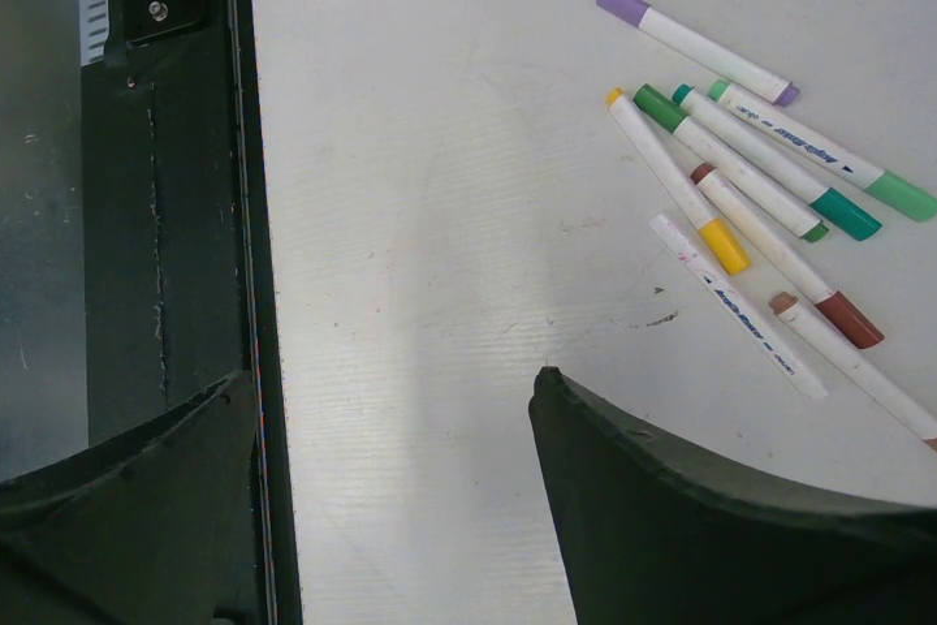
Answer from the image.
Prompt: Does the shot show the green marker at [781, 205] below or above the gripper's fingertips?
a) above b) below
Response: a

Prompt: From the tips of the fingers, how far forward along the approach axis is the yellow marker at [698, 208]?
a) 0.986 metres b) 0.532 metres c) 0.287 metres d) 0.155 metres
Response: d

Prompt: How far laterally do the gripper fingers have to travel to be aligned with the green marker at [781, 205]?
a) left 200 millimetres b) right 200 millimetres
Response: b

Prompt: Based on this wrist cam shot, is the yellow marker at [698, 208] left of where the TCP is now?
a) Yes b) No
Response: b

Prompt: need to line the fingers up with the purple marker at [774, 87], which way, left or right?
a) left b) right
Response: b

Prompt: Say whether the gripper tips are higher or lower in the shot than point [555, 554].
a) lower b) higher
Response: b

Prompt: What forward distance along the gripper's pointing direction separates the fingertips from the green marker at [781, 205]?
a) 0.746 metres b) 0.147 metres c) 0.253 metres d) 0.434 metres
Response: b

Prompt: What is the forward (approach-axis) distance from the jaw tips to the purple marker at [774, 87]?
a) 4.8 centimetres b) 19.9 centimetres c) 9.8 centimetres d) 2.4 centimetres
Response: b

